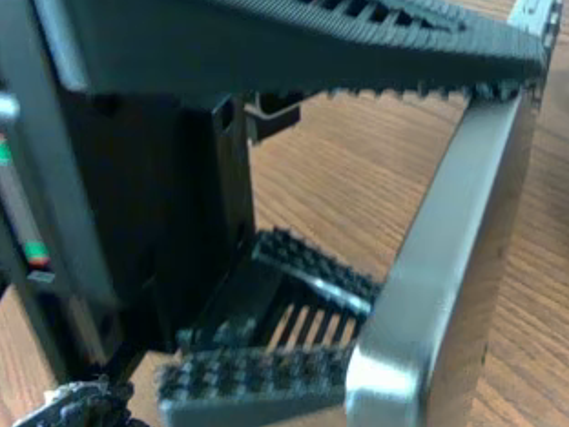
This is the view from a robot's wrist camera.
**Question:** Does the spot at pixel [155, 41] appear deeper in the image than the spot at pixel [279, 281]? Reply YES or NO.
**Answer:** NO.

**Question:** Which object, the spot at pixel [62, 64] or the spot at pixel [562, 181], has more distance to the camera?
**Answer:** The spot at pixel [562, 181].

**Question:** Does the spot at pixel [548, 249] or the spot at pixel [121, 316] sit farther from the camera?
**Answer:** The spot at pixel [548, 249].

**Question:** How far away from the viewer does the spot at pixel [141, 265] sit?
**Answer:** 13.2 cm.

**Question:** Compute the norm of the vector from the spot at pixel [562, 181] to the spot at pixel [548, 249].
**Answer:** 4.7 cm.

